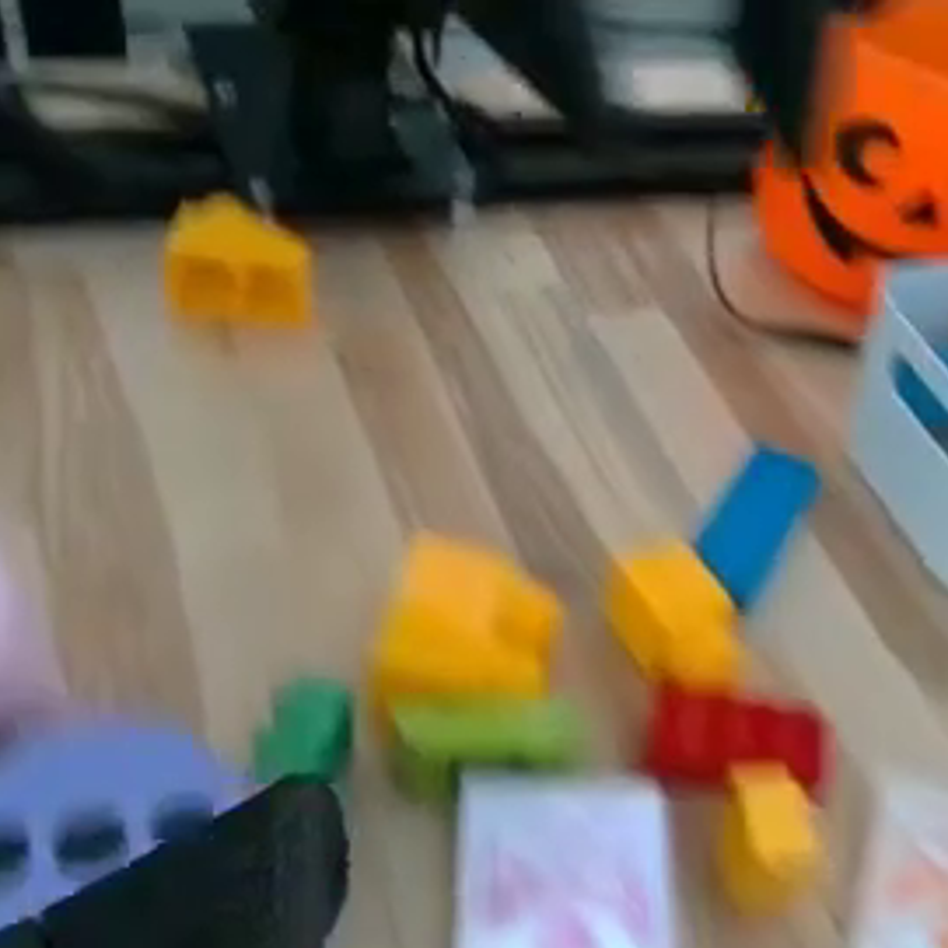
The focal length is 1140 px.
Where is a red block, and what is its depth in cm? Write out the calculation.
Position in the image: (711, 729)
Endpoints: (648, 731), (825, 754)
Apparent size = √((825 - 648)² + (754 - 731)²) = 178 px
Physical size ≈ 6.2 cm
Distance from the camera = focal length · physical size / apparent size = 1140 · 6.2 / 178 = 39.7 cm
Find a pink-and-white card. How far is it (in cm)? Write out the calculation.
Position in the image: (564, 932)
Endpoints: (460, 925), (673, 925)
Apparent size = 673 - 460 = 213 px
Physical size ≈ 6.4 cm
Distance from the camera = focal length · physical size / apparent size = 1140 · 6.4 / 213 = 34.3 cm
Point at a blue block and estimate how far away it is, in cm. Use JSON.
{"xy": [743, 536], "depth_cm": 47.4}
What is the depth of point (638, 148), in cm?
67.5
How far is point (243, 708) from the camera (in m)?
0.40
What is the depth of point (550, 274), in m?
0.61
